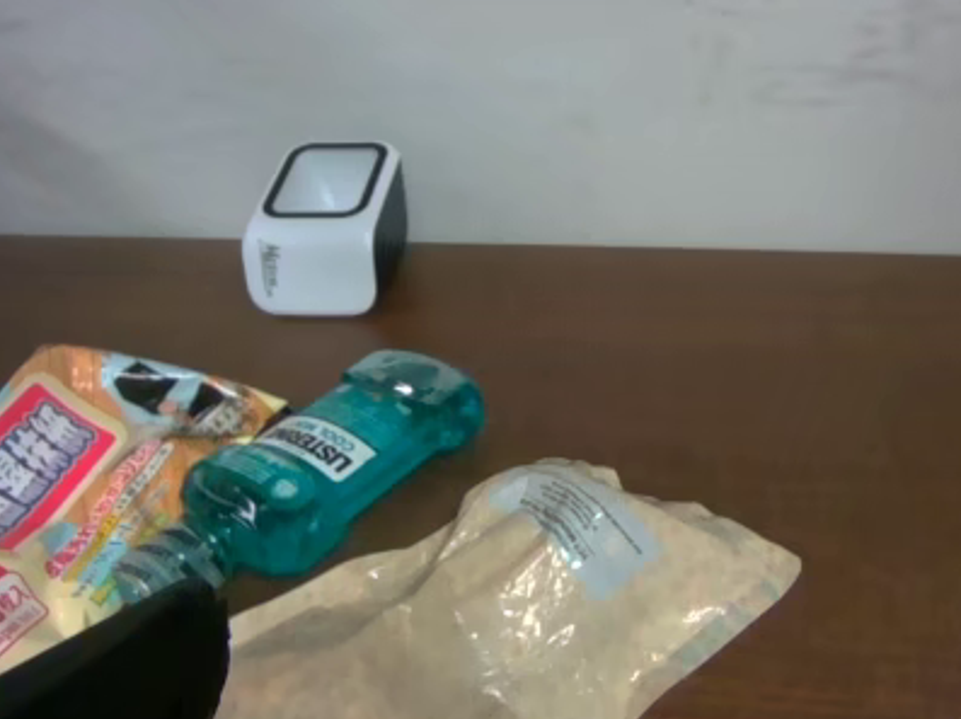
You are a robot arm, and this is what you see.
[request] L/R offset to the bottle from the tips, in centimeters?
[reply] Left by 13 centimetres
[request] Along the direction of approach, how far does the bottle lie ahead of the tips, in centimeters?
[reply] About 19 centimetres
